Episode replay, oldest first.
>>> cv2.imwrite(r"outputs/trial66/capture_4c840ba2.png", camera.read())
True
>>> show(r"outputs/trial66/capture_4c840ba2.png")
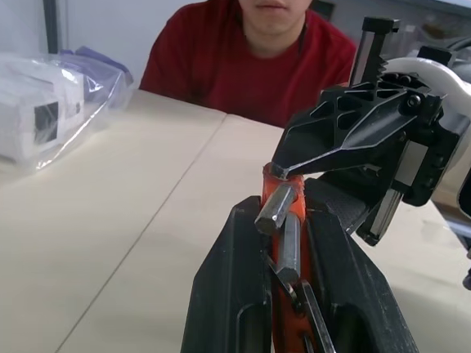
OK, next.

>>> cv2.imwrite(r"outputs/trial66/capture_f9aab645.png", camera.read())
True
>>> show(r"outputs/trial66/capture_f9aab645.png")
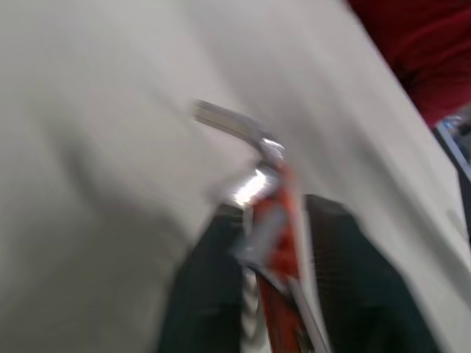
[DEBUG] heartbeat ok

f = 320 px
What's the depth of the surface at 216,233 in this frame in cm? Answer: 7.7cm
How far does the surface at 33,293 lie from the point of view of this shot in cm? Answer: 7.8cm
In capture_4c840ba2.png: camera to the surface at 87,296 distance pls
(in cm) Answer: 23.9cm
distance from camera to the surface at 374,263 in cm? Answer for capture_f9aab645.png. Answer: 6.9cm
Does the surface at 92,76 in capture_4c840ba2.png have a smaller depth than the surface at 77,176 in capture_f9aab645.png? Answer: no
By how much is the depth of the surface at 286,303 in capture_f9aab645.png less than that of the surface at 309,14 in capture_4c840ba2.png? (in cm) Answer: 56.0cm
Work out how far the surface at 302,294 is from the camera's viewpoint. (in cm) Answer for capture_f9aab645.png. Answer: 7.9cm
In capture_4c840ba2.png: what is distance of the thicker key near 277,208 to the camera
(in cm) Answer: 6.9cm
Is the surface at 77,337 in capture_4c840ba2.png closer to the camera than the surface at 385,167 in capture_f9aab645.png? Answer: yes
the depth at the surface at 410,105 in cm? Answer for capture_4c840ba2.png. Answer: 11.8cm
